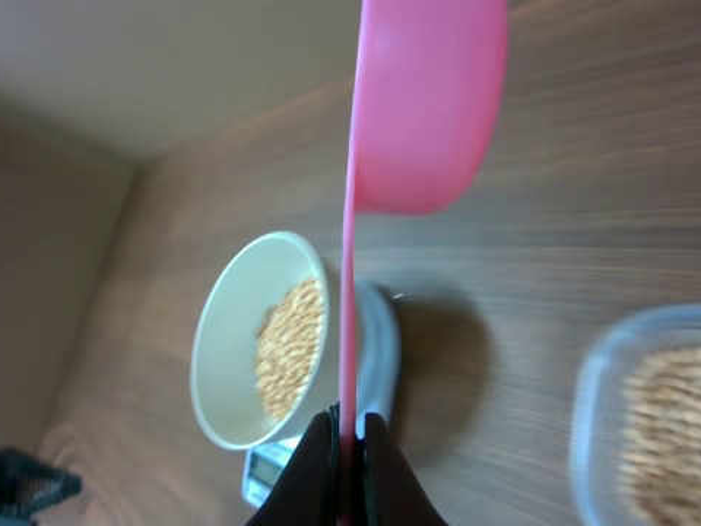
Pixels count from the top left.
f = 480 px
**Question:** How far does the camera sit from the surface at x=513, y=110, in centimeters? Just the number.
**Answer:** 39.2

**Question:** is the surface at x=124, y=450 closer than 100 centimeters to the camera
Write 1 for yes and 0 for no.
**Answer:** 1

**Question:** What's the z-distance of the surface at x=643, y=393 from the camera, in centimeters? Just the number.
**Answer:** 23.2

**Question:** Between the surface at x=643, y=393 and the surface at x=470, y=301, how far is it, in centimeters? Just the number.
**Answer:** 14.5

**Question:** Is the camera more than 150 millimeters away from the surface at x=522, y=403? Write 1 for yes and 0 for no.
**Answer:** 1

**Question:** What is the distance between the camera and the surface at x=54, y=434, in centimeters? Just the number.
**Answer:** 89.5

